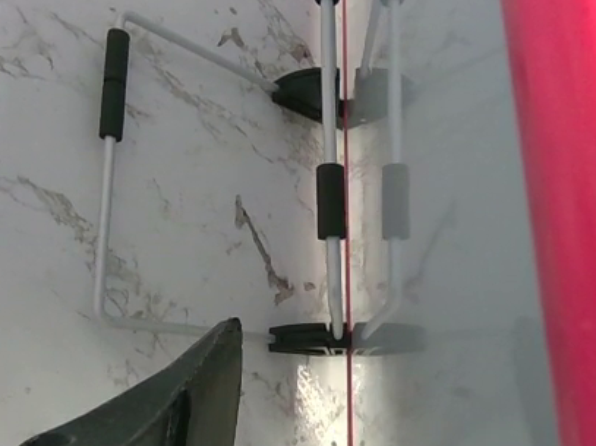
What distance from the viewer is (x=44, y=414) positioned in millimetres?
221

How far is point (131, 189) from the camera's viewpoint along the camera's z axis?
274 mm

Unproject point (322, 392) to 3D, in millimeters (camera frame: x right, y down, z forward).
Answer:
(4, 28, 93)

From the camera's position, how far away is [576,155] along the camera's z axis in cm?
6.1

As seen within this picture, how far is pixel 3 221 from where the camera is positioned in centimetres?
23.2

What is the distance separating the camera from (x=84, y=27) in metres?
0.280

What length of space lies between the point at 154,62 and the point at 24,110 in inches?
2.97

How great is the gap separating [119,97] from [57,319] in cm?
10.7

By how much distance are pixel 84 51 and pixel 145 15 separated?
4.5 cm

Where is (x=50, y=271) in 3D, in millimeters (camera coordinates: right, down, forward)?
(-102, 20, 239)

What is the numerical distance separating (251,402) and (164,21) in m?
0.269

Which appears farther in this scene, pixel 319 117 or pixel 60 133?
pixel 319 117

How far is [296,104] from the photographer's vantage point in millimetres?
353

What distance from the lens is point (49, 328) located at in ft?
0.761

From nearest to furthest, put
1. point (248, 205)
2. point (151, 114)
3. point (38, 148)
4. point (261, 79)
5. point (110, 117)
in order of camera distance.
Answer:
1. point (38, 148)
2. point (110, 117)
3. point (151, 114)
4. point (248, 205)
5. point (261, 79)

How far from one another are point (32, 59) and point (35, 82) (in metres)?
0.011

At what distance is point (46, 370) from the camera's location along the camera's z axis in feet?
0.744

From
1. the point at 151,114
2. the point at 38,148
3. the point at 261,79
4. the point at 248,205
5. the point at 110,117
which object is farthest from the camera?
the point at 261,79

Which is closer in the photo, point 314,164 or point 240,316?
point 240,316

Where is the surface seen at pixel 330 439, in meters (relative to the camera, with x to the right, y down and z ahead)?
(0.004, 0.028, 0.072)

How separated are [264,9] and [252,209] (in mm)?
135

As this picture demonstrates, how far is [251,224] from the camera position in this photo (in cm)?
31.5

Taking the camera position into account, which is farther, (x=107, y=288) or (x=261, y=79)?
(x=261, y=79)
